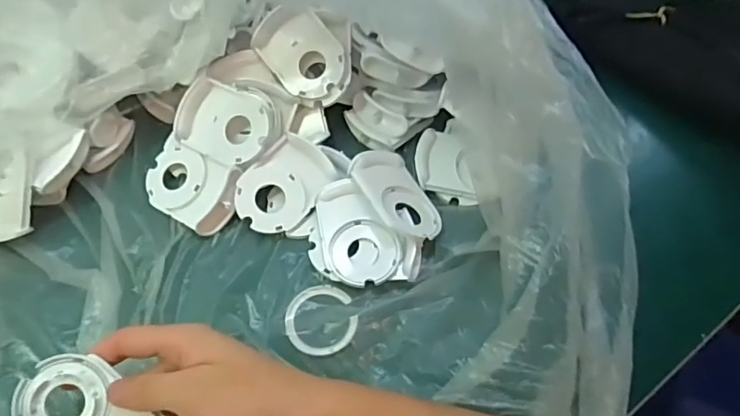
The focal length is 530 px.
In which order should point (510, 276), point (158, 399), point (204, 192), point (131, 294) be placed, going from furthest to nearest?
point (204, 192) > point (131, 294) > point (510, 276) > point (158, 399)

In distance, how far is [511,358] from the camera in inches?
12.51

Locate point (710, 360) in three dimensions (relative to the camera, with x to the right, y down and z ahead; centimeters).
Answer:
(71.5, 32.0, 110.8)

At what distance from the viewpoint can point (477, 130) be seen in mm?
361

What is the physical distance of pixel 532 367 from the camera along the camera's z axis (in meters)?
0.31

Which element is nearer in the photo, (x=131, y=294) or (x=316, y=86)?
(x=131, y=294)

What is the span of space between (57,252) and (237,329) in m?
0.16

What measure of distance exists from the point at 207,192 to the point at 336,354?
16.4cm

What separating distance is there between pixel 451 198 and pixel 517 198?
9.9 centimetres

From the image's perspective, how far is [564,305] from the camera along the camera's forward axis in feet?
1.00

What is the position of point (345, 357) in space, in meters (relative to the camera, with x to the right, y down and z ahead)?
(-0.017, 0.101, 0.356)

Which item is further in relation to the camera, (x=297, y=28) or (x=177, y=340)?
(x=297, y=28)

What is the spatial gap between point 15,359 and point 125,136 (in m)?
0.20

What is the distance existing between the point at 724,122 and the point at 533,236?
25.2 centimetres

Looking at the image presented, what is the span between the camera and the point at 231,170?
1.348 ft

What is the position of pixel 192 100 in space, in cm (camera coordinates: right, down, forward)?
(-14.5, -8.8, 42.8)

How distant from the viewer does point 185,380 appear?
280 mm

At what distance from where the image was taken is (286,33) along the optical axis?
43.9 centimetres

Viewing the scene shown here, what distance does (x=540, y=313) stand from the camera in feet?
1.01

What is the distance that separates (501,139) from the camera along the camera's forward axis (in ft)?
1.11

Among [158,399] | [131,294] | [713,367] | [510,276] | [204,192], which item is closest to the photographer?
[158,399]

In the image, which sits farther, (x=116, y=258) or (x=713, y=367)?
(x=713, y=367)

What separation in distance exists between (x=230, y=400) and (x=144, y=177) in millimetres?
236
